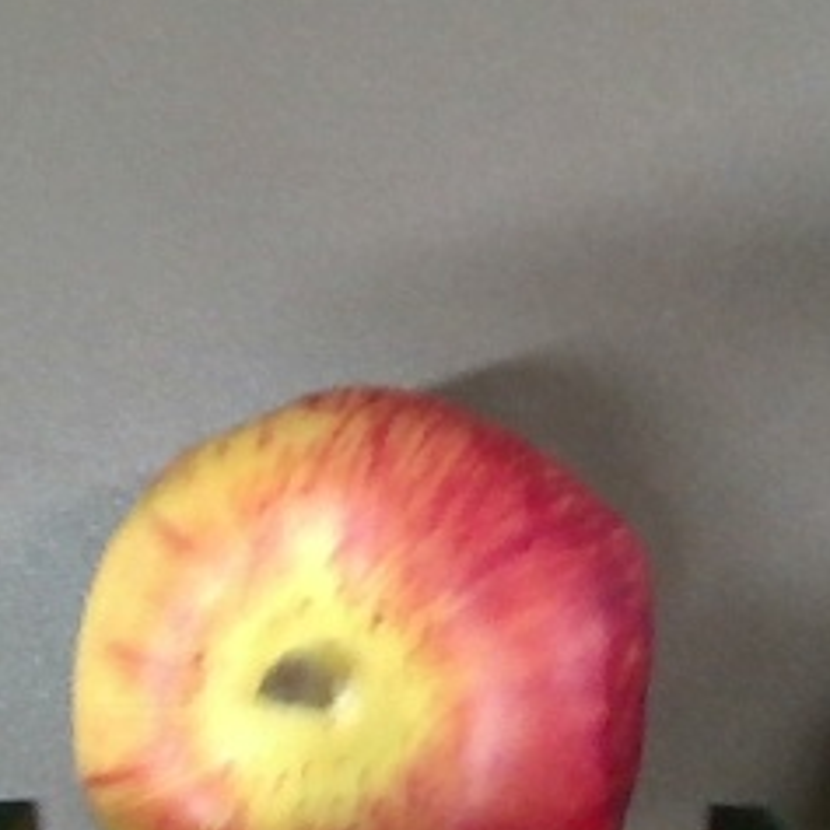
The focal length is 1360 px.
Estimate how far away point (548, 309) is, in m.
0.207
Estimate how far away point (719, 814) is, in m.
0.151
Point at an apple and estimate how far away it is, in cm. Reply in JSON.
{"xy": [365, 688], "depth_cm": 14.6}
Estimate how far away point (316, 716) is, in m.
0.146
